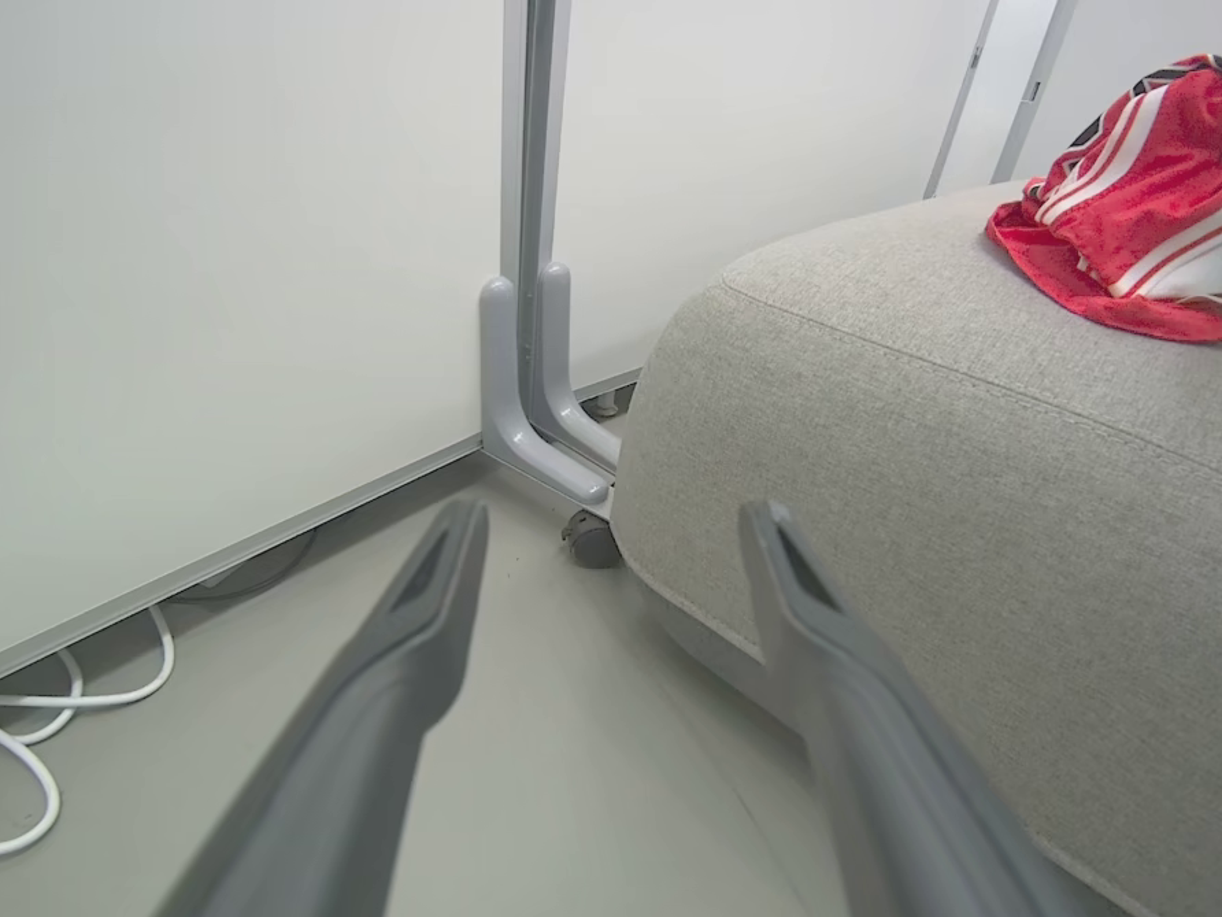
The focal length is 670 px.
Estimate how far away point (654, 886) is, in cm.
43.6
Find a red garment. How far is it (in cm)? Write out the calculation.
Position in the image: (1113, 215)
Endpoints: (1095, 320), (1206, 55)
Apparent span = sqrt((1206 - 1095)**2 + (320 - 55)**2) = 287 px
Real span ~ 14.6 cm
Distance from the camera = focal length * real span / apparent span = 670 * 14.6 / 287 = 34.1 cm
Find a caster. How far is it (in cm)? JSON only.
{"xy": [589, 542], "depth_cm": 65.6}
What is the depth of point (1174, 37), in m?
1.02
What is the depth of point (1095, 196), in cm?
35.3
